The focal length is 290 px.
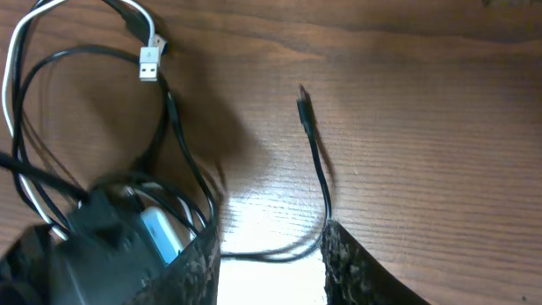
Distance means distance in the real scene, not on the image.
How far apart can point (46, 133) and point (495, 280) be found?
1.262 feet

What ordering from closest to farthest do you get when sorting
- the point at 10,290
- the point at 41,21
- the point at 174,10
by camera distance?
1. the point at 10,290
2. the point at 174,10
3. the point at 41,21

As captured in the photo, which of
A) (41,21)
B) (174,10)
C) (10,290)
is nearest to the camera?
(10,290)

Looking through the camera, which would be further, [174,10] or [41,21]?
[41,21]

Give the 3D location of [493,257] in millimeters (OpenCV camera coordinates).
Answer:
(157, 74, 204)

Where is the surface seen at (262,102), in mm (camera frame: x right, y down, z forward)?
(-7, -38, 219)

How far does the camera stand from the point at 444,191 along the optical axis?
8.04 inches

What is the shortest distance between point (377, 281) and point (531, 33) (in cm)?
21.6

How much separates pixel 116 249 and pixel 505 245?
0.818 feet

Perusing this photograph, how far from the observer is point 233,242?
23.6cm

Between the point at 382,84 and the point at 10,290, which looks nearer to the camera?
the point at 10,290

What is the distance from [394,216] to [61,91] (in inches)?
11.73

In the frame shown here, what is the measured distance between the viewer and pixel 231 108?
224 mm

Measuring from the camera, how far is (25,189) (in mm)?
265

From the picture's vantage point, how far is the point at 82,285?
5.36 inches

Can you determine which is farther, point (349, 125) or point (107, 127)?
point (107, 127)

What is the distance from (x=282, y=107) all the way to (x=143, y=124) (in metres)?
0.118

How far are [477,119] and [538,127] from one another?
0.121ft

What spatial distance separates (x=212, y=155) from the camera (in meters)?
0.231

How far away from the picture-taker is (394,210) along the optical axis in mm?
211

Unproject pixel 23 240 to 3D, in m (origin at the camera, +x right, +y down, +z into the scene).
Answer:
(-0.145, 0.051, 0.162)

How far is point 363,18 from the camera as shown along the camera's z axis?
7.91 inches

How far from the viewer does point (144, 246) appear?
0.459 feet
